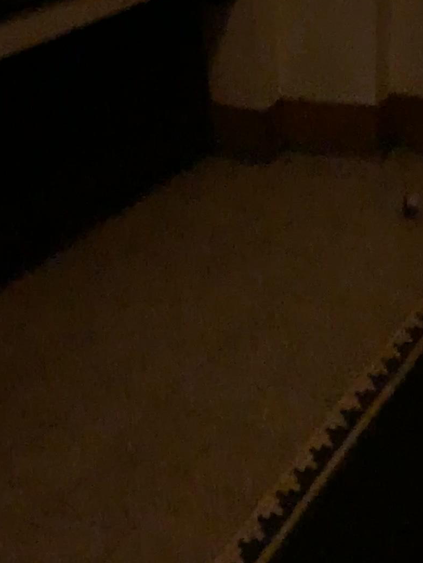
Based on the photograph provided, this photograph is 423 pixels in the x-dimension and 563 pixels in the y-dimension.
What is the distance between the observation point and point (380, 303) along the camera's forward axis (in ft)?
8.16

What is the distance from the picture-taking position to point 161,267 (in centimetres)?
276

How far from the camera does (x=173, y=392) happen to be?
224 centimetres

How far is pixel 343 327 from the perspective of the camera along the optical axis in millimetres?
2406

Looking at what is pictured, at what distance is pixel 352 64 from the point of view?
128 inches

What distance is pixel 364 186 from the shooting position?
3.12 metres

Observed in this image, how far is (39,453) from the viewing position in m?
2.09

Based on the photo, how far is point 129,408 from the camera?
7.21ft
